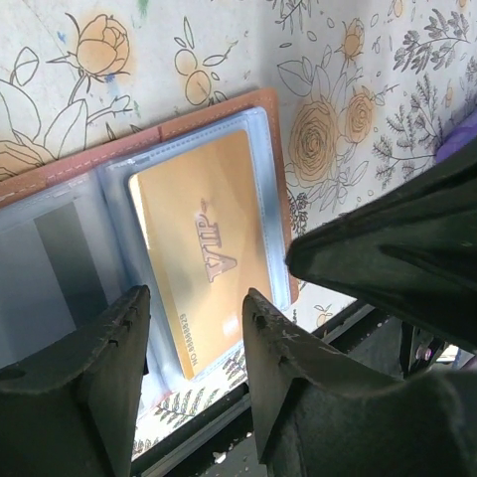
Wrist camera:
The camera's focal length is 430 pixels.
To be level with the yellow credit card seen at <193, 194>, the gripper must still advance 1.1 in.
